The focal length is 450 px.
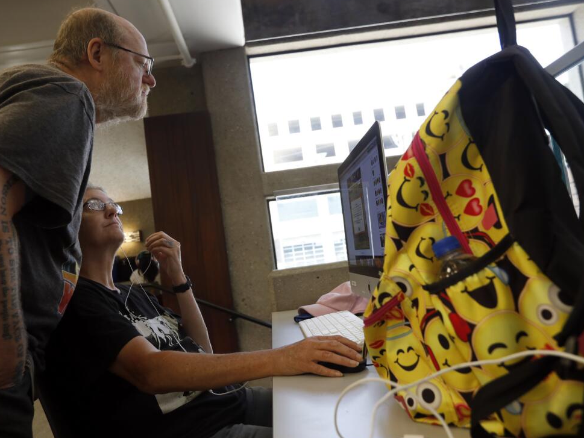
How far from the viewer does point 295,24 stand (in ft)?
10.8

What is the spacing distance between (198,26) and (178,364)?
8.00ft

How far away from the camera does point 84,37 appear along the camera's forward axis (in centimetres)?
127

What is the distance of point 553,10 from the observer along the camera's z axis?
3504mm

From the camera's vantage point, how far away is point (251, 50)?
332cm

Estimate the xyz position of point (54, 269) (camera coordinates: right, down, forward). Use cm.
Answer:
(-54, 11, 98)

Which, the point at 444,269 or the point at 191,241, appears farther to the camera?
the point at 191,241

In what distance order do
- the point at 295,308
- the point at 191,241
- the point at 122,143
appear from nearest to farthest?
the point at 295,308 → the point at 191,241 → the point at 122,143

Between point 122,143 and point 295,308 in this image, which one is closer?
point 295,308

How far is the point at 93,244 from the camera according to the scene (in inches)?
57.4

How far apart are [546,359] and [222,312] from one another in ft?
8.82

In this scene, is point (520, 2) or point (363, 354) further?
point (520, 2)

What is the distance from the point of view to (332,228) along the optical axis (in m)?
3.38

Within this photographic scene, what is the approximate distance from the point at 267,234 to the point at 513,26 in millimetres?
2603

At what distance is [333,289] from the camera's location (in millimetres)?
2127

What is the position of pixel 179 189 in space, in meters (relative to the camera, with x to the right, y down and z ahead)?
(-0.79, -0.21, 3.10)

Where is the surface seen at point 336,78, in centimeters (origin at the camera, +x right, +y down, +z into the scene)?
(35, -110, 353)

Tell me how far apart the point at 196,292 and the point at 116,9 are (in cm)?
186

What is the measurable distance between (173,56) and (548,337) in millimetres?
3190

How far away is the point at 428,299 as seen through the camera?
65 cm

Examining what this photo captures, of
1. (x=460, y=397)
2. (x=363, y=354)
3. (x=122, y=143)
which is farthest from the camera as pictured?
(x=122, y=143)

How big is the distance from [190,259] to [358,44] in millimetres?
2107

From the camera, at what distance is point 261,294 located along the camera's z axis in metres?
3.15
